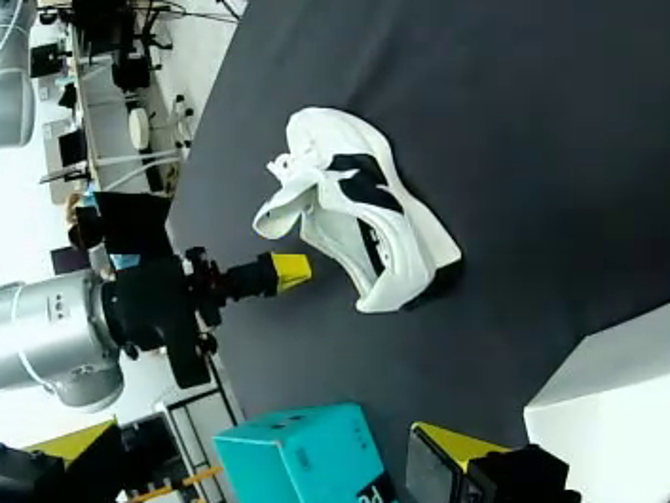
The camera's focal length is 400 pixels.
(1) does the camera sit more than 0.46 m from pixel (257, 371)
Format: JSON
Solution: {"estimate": true}
